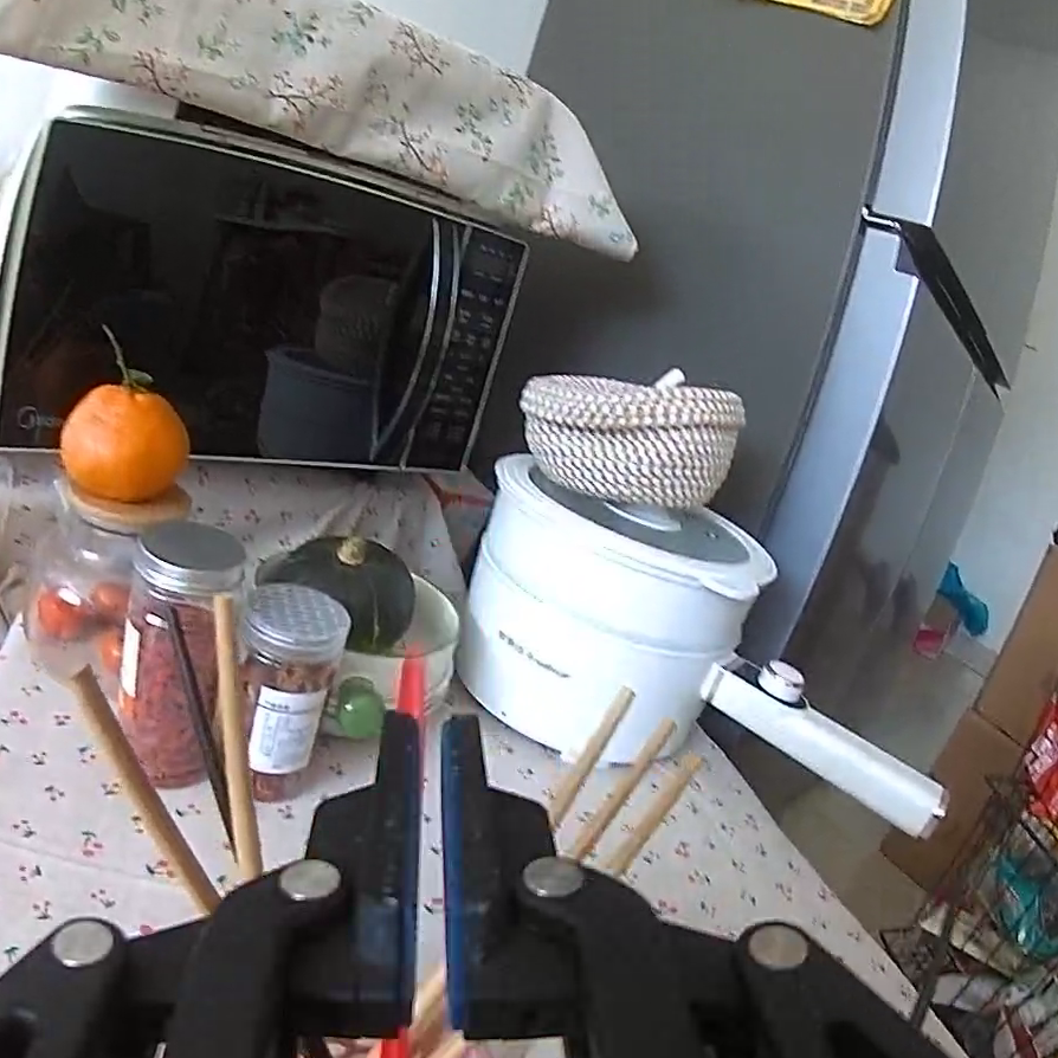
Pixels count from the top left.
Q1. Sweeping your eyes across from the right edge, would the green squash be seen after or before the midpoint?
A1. after

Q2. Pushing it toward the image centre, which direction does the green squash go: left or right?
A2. right

